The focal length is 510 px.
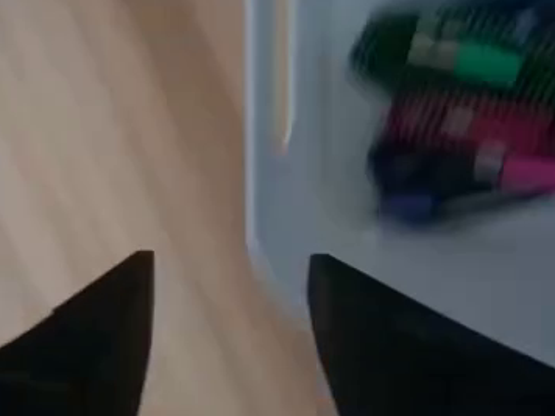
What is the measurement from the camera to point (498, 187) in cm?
16.7

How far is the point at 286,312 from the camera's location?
0.21 meters

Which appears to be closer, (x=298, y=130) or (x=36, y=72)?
(x=298, y=130)

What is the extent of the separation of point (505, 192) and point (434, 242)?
30mm

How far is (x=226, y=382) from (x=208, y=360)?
0.48 inches

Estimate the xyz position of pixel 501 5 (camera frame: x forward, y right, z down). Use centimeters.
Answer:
(16.5, 6.8, -6.3)

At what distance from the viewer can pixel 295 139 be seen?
0.19 meters

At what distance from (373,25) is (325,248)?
0.266ft

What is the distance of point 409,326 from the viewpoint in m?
0.08

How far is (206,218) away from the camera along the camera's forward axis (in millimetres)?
207

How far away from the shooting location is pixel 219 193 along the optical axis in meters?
0.20

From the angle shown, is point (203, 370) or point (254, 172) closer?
point (254, 172)

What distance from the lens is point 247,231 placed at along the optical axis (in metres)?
0.20

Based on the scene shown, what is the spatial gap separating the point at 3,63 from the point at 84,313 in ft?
0.64

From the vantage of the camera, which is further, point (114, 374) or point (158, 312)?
point (158, 312)

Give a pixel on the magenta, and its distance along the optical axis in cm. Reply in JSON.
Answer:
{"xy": [529, 162], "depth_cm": 16.4}

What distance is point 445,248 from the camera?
188mm

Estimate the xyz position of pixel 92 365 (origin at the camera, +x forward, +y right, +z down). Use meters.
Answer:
(0.058, -0.022, 0.019)
